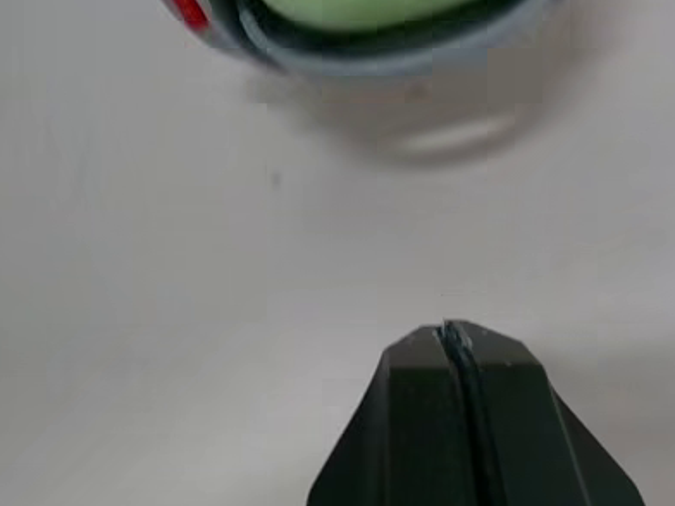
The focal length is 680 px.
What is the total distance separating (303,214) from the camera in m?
0.138

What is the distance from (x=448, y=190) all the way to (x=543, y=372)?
6.5 centimetres

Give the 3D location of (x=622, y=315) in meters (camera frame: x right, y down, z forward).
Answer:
(0.048, 0.011, 0.110)

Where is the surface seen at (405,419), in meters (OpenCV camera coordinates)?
(0.007, 0.017, 0.066)

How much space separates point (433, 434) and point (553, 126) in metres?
0.084

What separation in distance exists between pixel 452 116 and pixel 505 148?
0.013 metres

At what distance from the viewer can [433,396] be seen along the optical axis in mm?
69

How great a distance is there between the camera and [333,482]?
0.064 meters

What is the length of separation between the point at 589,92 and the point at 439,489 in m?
0.095

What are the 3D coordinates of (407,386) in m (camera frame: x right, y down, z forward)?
(0.007, 0.014, 0.069)

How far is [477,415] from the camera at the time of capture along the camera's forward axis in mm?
68

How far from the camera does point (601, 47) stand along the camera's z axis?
0.129 m

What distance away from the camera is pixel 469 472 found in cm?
6.2

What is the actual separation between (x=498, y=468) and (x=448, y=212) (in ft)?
0.247

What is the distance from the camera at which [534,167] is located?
0.422 feet

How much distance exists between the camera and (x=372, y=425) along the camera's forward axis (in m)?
0.068

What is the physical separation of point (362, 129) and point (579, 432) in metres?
0.087

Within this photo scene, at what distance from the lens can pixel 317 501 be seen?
0.206 ft
